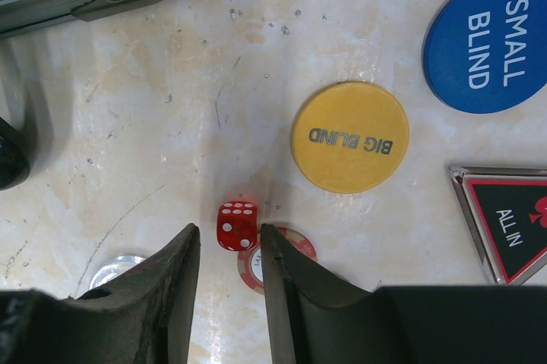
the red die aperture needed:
1.7 centimetres.
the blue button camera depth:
11.9 centimetres.
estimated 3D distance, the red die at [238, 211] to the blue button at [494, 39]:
11.7 centimetres.
